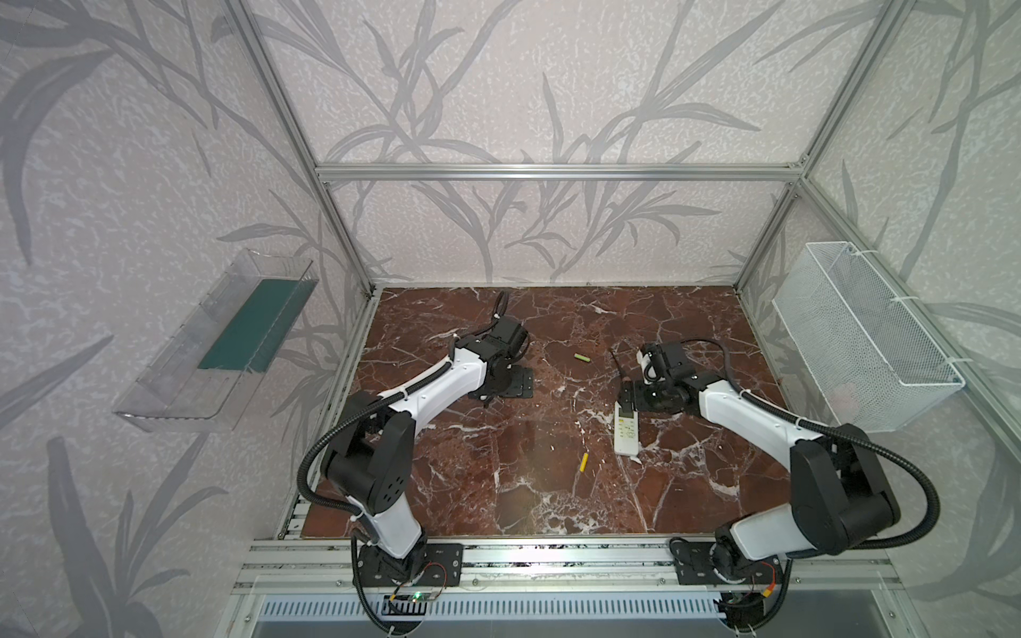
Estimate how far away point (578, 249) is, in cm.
120.0
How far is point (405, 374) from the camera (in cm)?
104.6
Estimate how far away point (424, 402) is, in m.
0.518
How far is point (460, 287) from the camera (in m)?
1.254
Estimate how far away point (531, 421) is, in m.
0.958
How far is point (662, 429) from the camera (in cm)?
94.6
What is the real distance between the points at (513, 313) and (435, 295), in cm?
26.3
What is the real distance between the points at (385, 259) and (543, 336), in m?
0.548
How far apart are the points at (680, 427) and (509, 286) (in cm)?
64.8
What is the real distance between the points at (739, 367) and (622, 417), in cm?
37.8
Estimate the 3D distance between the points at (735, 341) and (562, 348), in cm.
49.5
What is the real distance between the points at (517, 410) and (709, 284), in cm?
76.1
